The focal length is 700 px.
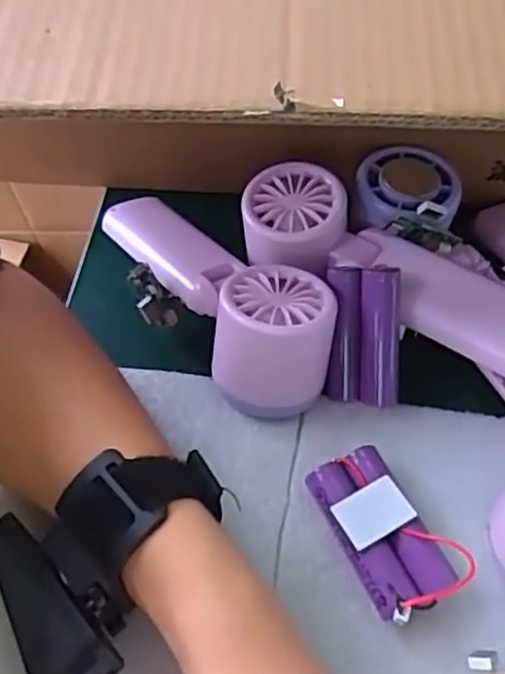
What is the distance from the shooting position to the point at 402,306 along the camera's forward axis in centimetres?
34.3

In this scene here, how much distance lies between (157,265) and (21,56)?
13.7 centimetres

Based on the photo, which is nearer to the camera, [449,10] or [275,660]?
[275,660]

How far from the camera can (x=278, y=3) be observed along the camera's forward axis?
0.318 metres

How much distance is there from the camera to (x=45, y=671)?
24.8cm

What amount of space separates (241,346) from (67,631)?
0.143 metres

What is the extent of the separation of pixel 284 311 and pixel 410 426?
85 mm

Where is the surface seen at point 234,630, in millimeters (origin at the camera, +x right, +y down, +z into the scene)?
(-6, 91, 222)

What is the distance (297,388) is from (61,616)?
0.467 feet

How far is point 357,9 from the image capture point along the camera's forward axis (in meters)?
0.319

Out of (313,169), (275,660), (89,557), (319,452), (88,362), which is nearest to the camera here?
(275,660)

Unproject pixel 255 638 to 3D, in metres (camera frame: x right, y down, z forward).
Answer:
(0.001, 0.094, 0.222)

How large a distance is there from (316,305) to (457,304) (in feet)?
0.239

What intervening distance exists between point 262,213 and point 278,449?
0.121 meters

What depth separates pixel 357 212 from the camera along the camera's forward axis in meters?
0.372

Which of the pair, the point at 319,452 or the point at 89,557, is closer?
the point at 89,557

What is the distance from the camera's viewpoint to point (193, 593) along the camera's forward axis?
231 mm

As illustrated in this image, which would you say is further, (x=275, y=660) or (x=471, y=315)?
(x=471, y=315)

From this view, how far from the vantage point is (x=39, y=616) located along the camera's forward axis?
10.11 inches

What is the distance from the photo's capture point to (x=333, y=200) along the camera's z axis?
1.181 ft

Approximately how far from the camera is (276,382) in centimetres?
33.5

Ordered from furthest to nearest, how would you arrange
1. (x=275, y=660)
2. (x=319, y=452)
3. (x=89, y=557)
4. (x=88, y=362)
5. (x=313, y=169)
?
(x=313, y=169) > (x=319, y=452) > (x=88, y=362) > (x=89, y=557) > (x=275, y=660)

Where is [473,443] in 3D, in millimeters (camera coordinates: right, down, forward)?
(105, 50, 339)
